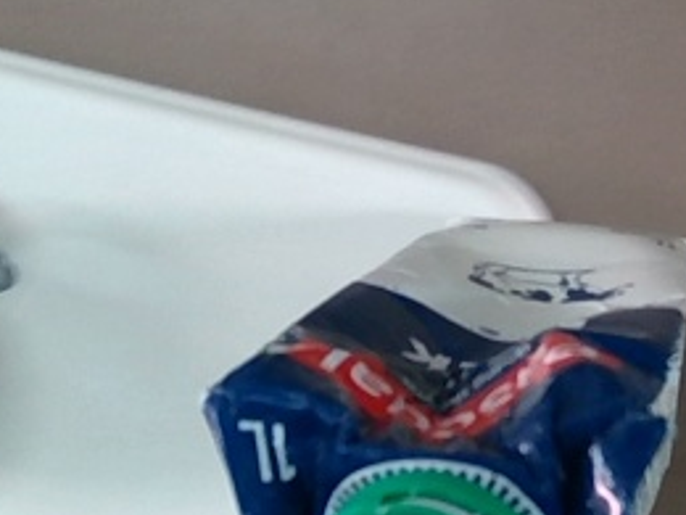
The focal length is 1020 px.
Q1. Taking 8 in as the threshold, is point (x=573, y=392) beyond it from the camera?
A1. No

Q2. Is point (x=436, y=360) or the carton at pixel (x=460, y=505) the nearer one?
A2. carton at pixel (x=460, y=505)

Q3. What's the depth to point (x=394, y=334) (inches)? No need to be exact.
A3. 5

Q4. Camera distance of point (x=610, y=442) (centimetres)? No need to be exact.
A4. 10

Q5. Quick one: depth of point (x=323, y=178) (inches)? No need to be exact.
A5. 14

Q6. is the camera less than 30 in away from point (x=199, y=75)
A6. Yes

